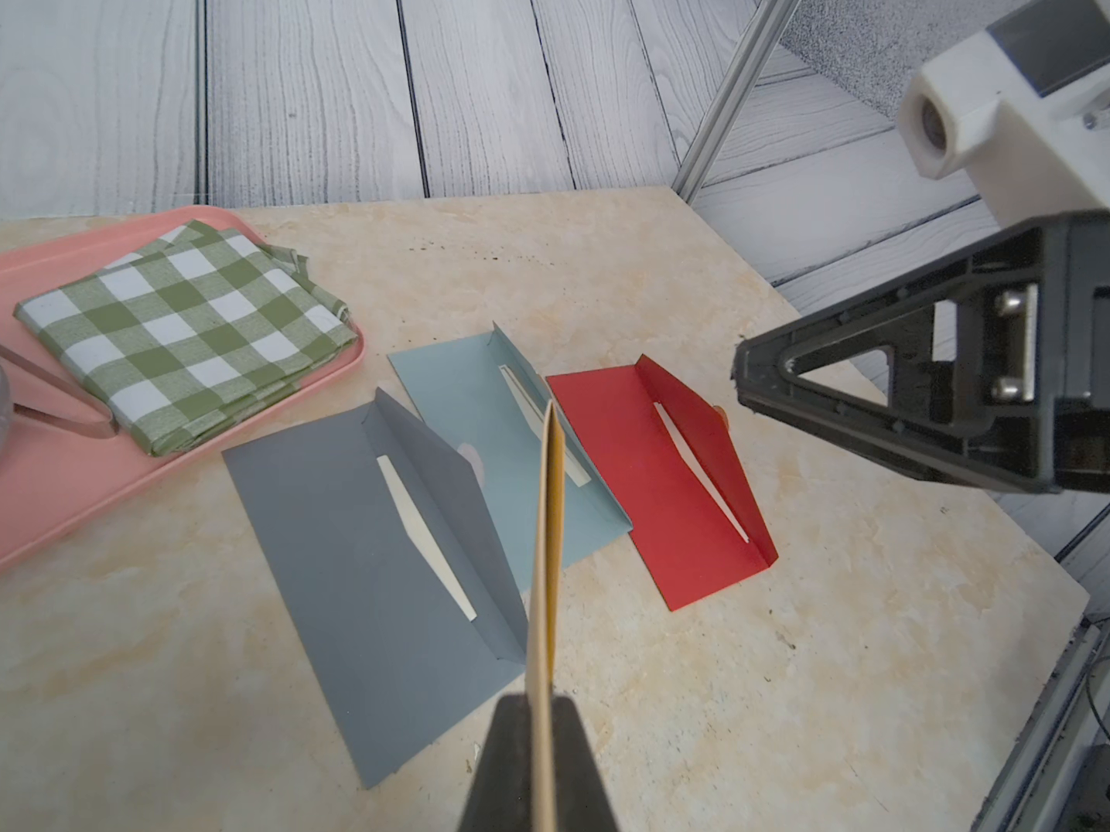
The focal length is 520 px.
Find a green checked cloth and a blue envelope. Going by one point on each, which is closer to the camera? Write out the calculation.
Green checked cloth: pixel (189, 335), depth ~ 37.2 cm
Blue envelope: pixel (479, 393), depth ~ 44.4 cm
Depths: 37.2 < 44.4
Closer: green checked cloth
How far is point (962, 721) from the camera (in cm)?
40.0
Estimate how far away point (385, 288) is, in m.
0.488
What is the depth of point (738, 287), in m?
0.700
